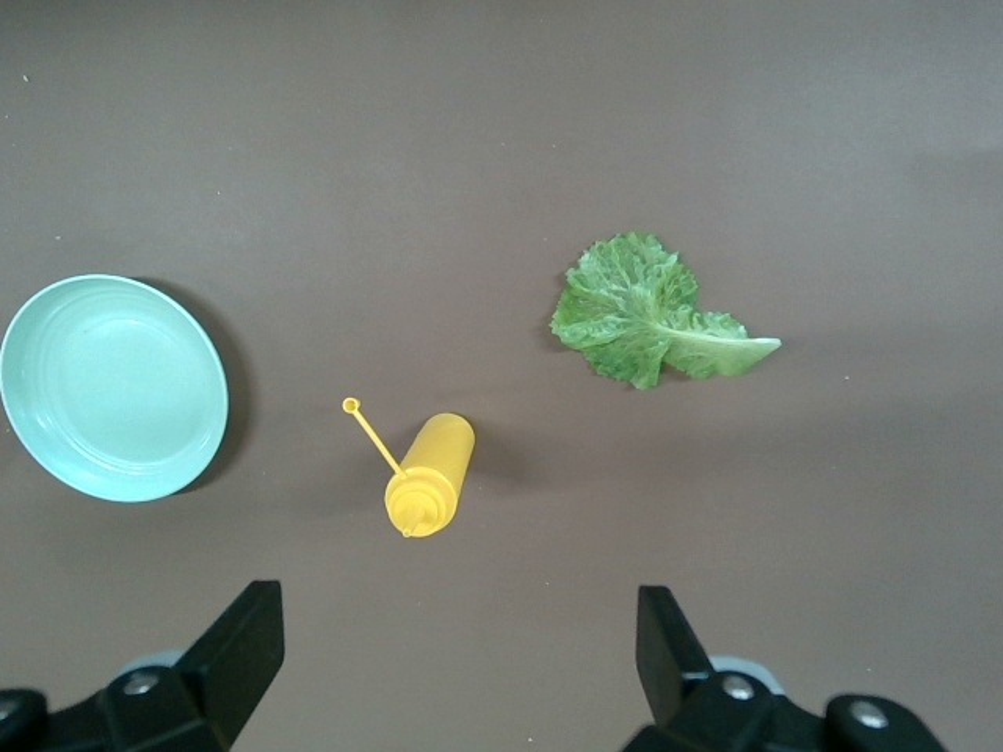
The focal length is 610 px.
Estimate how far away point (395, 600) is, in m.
0.57
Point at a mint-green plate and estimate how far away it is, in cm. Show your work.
Position in the image: (113, 383)
Opposite edges: (28, 302), (199, 474)
Size in the image = √((199 − 28)² + (474 − 302)²) = 243 px
Real size ≈ 20.0 cm
Distance from the camera = focal length × real size ÷ size in the image = 610 × 20.0 ÷ 243 = 50.2 cm
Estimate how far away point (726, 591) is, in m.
0.55
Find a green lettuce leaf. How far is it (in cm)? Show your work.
Position in the image: (629, 314)
Opposite edges: (578, 263), (710, 375)
Size in the image = √((710 − 578)² + (375 − 263)²) = 173 px
Real size ≈ 13.9 cm
Distance from the camera = focal length × real size ÷ size in the image = 610 × 13.9 ÷ 173 = 49.0 cm
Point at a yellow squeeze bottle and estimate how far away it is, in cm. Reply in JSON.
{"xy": [423, 489], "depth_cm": 38.5}
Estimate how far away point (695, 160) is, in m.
0.48
